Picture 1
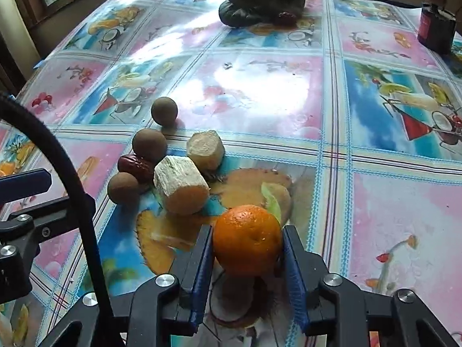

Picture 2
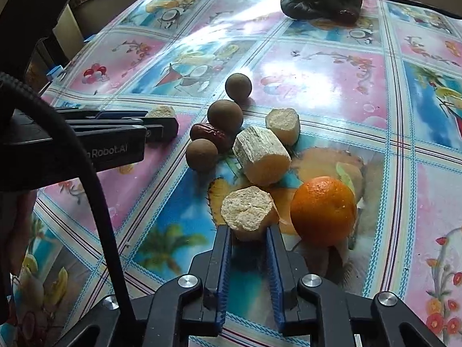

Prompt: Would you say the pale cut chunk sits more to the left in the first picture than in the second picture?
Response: yes

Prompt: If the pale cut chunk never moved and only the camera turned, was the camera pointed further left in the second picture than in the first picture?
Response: yes

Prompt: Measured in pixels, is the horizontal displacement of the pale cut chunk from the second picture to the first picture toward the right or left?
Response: left

